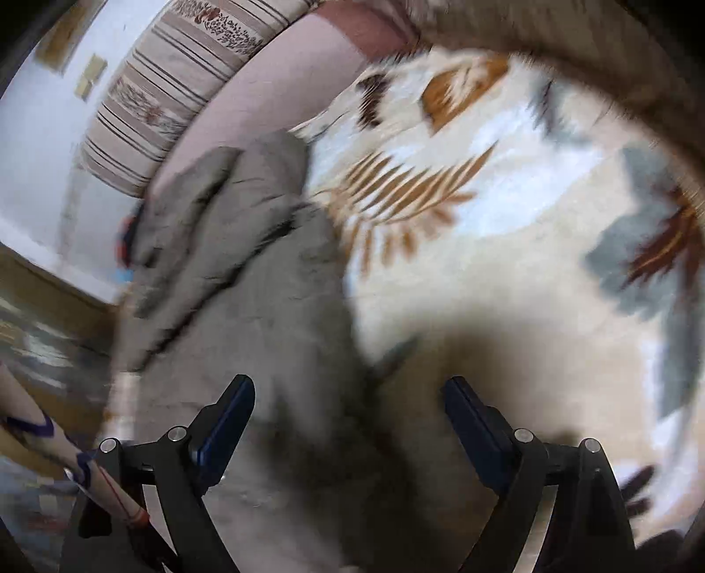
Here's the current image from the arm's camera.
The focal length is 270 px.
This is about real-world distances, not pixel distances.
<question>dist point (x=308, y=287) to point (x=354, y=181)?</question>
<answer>About 14.2 centimeters</answer>
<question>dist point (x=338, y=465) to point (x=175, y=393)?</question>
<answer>About 23.2 centimeters</answer>
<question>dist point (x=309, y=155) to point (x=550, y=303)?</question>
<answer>About 33.3 centimeters</answer>
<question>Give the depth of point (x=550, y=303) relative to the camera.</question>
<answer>About 10.0 centimeters</answer>
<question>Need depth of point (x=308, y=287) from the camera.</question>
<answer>About 15.6 centimeters</answer>
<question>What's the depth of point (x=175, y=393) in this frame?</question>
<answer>About 24.5 centimeters</answer>
